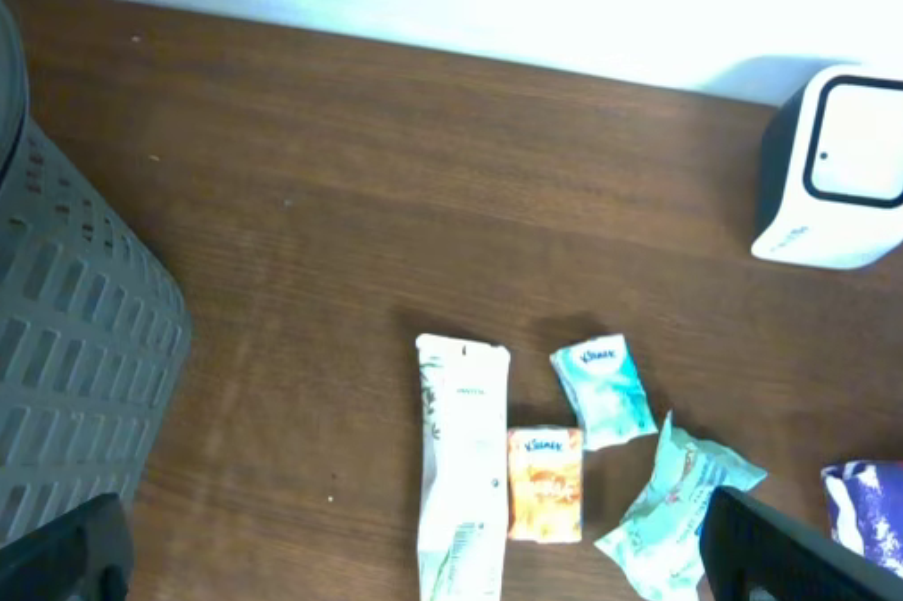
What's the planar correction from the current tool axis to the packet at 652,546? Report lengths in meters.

right: 0.149 m and down: 0.222 m

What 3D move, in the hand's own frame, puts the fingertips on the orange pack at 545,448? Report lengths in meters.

right: 0.087 m, down: 0.186 m and forward: 0.252 m

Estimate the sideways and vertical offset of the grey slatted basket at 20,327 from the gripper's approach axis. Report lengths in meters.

left: 0.170 m and down: 0.039 m

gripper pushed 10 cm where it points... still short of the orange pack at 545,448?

yes

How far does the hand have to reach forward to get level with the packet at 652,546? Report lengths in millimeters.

about 197 mm

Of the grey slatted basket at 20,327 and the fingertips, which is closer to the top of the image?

the grey slatted basket at 20,327

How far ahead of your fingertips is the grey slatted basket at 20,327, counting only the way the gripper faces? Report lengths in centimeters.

about 14.7 cm

